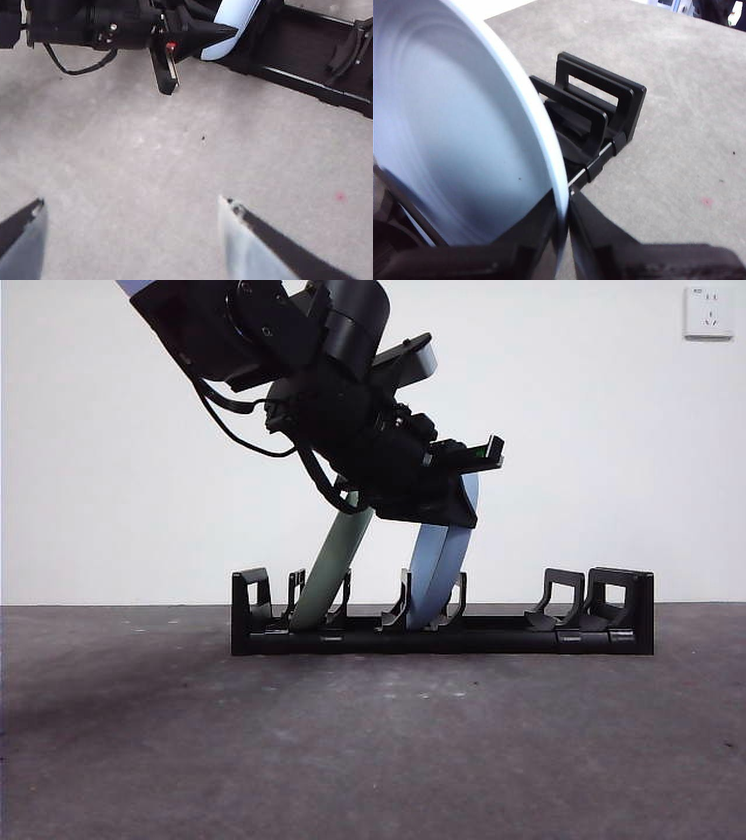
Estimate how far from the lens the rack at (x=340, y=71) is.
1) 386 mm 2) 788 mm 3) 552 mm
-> 3)
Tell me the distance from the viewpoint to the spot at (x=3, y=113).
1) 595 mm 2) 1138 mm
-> 1)
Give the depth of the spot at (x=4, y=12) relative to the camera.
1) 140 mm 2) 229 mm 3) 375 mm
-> 3)
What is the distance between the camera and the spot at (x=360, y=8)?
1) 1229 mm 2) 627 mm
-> 2)
